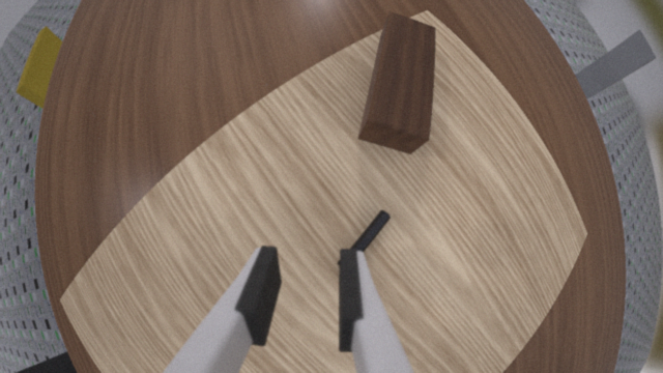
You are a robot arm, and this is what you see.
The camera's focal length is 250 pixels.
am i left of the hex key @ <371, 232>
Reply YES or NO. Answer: YES.
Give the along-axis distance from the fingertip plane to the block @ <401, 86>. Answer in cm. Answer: 6.6cm or so.
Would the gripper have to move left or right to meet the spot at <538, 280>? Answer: For the spot at <538, 280>, it's right.
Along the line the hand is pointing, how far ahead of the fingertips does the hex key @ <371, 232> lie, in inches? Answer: Around 1.7in to go.
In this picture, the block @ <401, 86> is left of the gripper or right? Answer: I'd say right.
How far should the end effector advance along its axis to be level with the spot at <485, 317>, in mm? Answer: It's 21mm.
